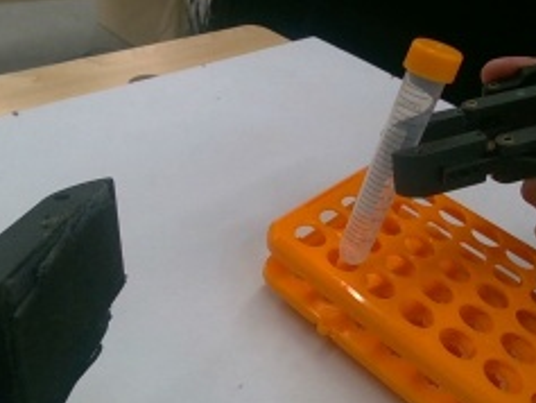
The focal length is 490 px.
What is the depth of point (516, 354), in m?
0.236
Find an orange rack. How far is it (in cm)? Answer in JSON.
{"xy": [437, 313], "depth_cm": 23.7}
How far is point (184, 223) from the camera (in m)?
0.323
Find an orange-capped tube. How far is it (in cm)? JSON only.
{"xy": [430, 64], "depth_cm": 19.2}
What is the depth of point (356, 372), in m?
0.259
